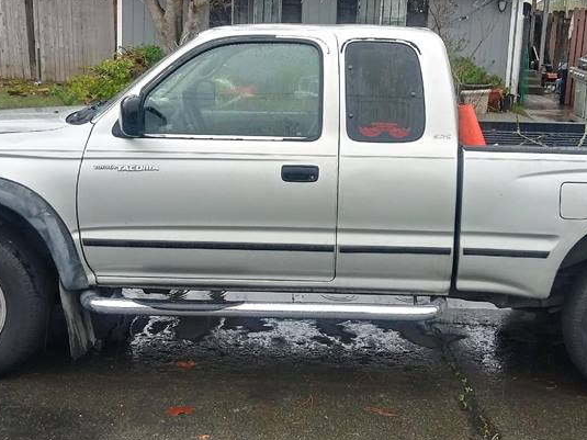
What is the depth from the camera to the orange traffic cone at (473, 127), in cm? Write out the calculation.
Edges: (462, 103), (473, 146)
Actual size parallel to the image plane: about 25.3 cm
Size in the image = sqrt((473 - 462)^2 + (146 - 103)^2) = 44 px
Focal length: about 870 px
Distance from the camera = focal length * actual size / size in the image = 870 * 25.3 / 44 = 500.2 cm
